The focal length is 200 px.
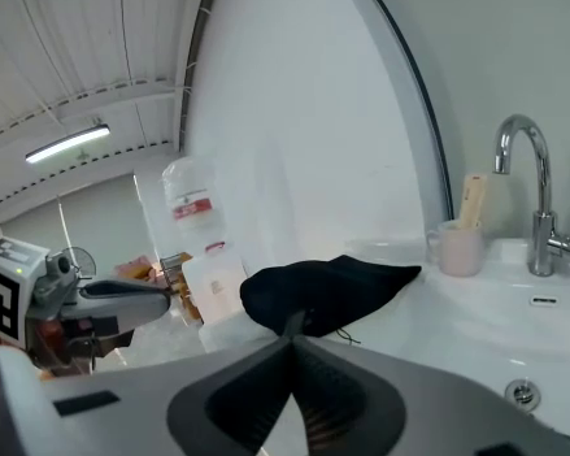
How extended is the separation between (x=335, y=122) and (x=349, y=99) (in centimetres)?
8.4

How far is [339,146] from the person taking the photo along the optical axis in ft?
1.884

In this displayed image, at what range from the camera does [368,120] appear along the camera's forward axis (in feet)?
1.532

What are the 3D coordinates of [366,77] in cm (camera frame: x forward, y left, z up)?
(42.6, -21.1, 39.7)

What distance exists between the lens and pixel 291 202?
878 millimetres

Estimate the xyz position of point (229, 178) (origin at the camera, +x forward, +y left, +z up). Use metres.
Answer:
(1.509, 0.441, 0.393)

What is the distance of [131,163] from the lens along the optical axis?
3.077 metres

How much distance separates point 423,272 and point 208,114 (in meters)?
1.953

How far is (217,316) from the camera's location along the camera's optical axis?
0.875 m

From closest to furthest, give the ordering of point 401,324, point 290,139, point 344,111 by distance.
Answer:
point 401,324 < point 344,111 < point 290,139

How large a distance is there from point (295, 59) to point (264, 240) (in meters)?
0.971

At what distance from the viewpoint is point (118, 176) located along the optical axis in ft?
9.800

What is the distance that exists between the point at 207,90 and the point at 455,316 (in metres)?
2.118

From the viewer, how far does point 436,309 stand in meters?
0.314

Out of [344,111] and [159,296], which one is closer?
[159,296]

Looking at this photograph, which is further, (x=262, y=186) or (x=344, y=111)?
(x=262, y=186)

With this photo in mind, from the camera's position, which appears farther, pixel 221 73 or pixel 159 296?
pixel 221 73

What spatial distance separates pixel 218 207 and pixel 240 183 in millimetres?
426

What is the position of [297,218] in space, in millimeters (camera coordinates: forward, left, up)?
(869, -58, 41)

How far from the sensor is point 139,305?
15.4 centimetres

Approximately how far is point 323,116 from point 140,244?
3.946m

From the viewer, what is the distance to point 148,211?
324.3cm

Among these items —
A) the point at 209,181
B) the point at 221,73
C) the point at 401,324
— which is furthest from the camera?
the point at 221,73
